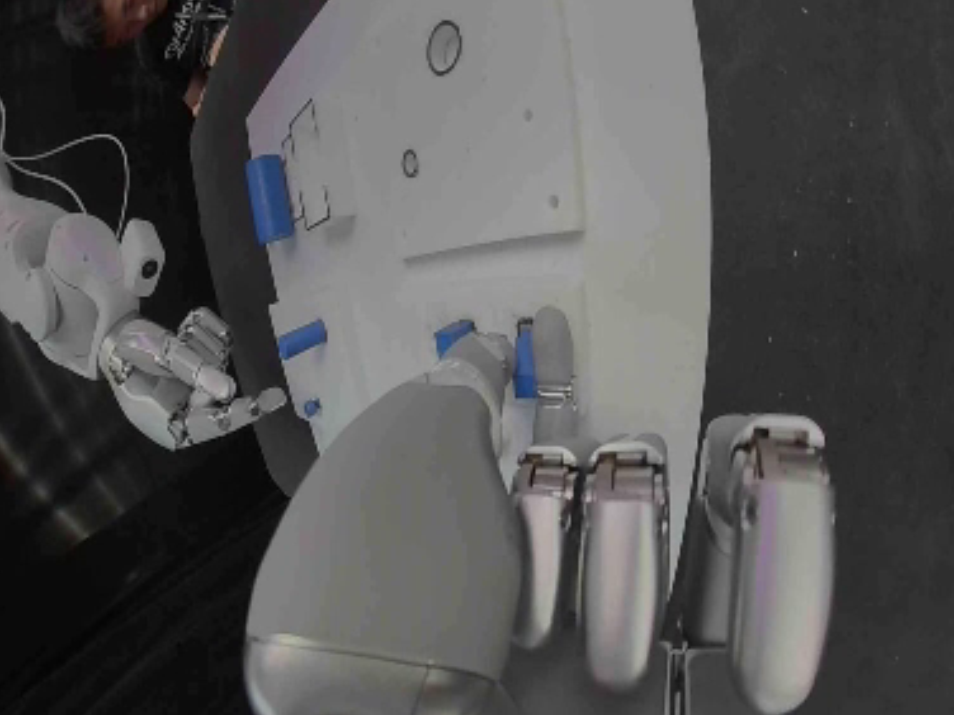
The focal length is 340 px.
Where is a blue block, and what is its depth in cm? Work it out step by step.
Position in the image: (267, 186)
Endpoints: (262, 155), (276, 238)
Apparent span = sqrt((276 - 262)^2 + (238 - 155)^2) = 84 px
Real span: about 5.8 cm
Distance from the camera = focal length * real span / apparent span = 340 * 5.8 / 84 = 23.5 cm
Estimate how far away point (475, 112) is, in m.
0.130
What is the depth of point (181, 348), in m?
0.204
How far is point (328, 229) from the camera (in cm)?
23.2
